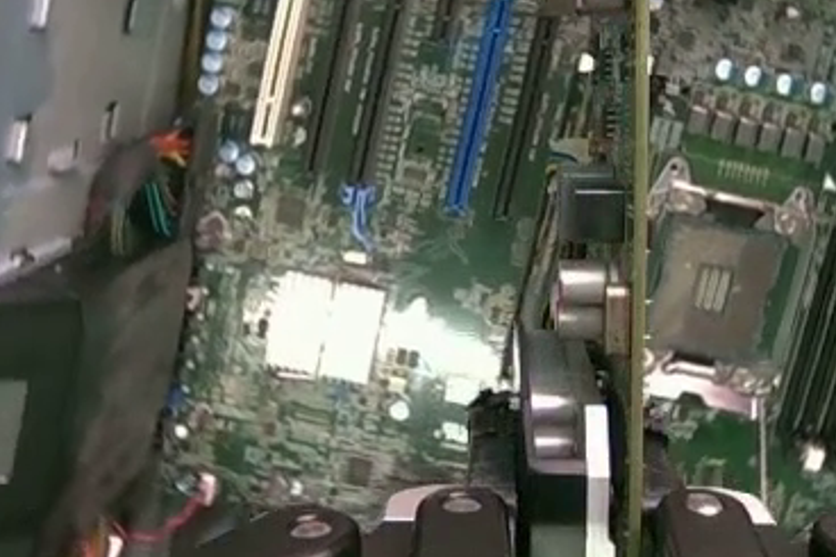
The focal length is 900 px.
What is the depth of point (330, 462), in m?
0.387
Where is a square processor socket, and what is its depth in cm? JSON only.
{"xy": [721, 271], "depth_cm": 38.2}
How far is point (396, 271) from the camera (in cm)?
37.8
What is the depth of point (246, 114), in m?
0.367
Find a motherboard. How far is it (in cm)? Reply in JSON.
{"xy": [398, 101], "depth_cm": 37.0}
